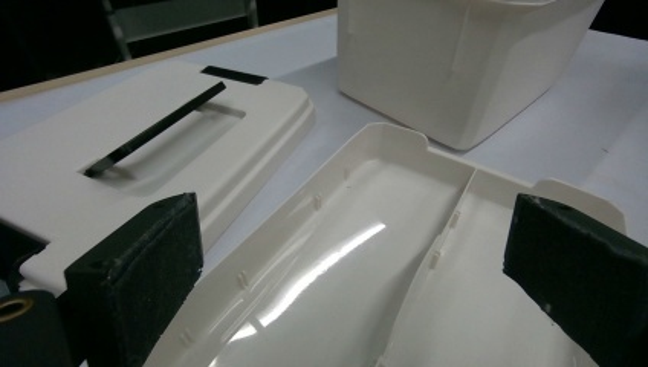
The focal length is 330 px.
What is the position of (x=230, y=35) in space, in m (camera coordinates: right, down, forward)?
(-0.139, -0.218, 0.488)

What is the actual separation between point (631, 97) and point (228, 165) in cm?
43.5

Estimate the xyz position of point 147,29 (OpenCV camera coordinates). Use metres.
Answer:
(-0.814, -0.709, 1.517)

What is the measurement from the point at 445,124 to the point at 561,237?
20.8cm

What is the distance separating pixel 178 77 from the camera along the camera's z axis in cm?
32.0

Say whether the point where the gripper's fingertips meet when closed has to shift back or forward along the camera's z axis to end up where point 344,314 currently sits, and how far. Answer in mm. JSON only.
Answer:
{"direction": "forward", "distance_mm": 63}

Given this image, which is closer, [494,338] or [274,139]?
[494,338]

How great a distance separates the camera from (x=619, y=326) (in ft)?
0.210

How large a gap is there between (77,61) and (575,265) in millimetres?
1745

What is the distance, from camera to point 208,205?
0.655 ft

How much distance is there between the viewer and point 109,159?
196 millimetres

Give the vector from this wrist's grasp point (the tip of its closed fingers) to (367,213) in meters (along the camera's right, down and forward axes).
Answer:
(0.020, 0.013, 0.116)

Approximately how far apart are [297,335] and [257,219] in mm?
83

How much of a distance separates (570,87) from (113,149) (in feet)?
1.525

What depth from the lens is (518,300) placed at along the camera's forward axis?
0.600ft

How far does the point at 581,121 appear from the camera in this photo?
0.323m

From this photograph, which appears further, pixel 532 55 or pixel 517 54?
pixel 532 55

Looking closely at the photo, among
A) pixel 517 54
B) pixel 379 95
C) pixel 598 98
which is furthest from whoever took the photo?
pixel 598 98

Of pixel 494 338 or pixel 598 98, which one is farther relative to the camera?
pixel 598 98

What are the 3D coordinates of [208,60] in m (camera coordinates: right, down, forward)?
(-0.146, -0.156, 0.418)

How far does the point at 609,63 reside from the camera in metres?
0.429

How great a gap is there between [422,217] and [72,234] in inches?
8.24

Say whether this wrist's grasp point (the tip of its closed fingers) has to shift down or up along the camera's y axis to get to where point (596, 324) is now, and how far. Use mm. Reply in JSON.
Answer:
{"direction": "down", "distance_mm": 22}

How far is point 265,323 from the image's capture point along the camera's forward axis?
173 mm

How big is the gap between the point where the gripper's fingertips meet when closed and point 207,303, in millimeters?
100

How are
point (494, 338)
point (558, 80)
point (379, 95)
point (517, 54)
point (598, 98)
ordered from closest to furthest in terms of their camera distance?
point (494, 338) → point (517, 54) → point (379, 95) → point (598, 98) → point (558, 80)

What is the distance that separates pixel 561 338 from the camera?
0.168 metres
